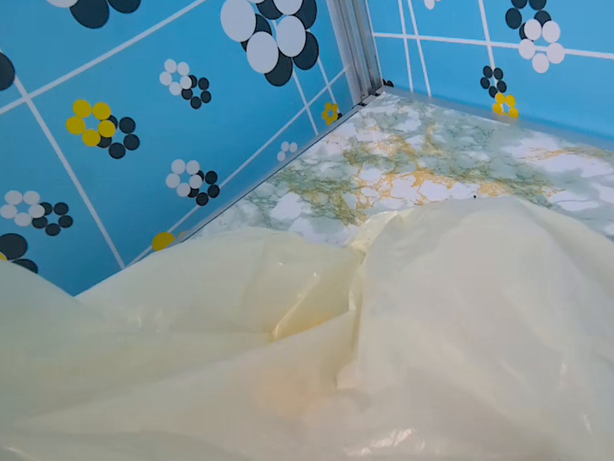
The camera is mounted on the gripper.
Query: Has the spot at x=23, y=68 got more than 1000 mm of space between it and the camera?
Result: no
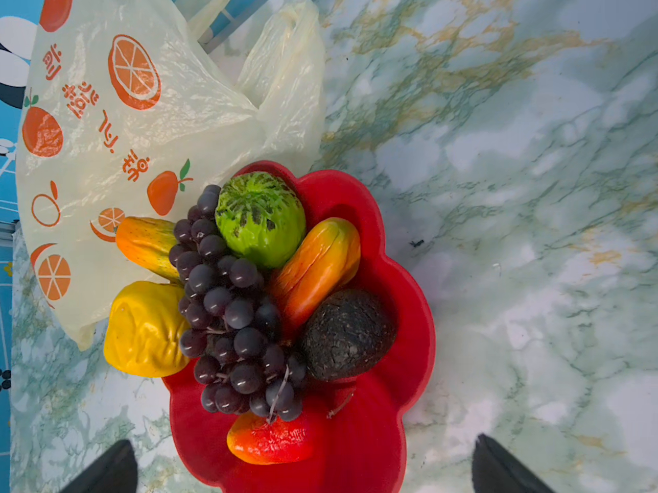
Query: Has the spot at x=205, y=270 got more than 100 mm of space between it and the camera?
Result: yes
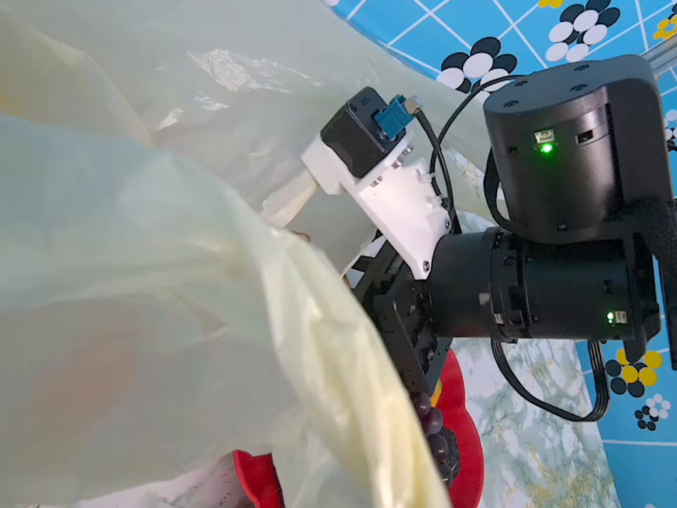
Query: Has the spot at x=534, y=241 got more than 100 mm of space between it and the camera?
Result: yes
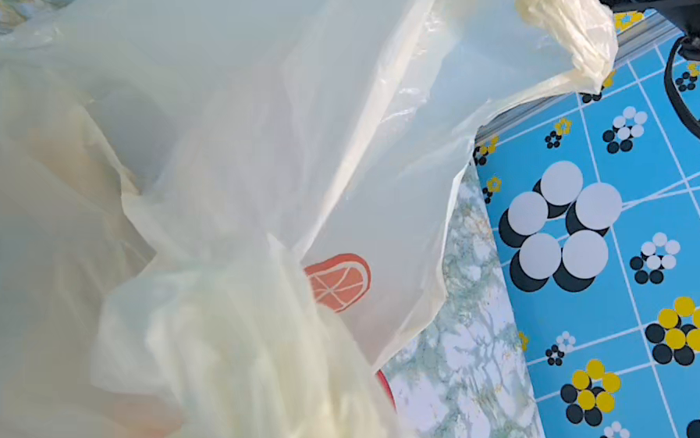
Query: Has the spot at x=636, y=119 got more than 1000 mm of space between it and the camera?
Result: no
